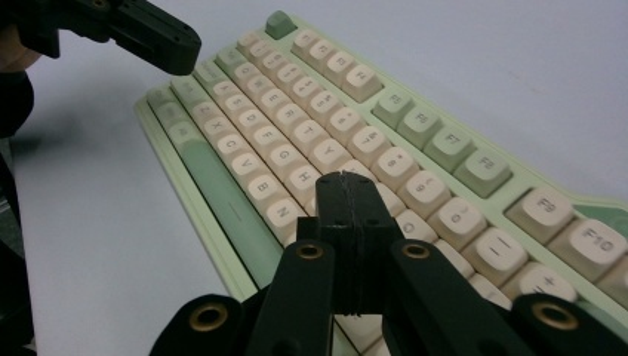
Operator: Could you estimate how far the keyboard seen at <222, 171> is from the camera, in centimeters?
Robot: 17.3 cm
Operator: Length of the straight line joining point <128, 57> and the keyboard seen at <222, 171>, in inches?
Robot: 8.8 in
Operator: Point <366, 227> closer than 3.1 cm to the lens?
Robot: no
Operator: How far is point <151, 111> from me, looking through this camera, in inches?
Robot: 8.6 in
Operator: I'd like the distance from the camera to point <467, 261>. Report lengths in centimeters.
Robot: 12.8 cm
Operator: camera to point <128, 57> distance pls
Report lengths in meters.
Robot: 0.312 m
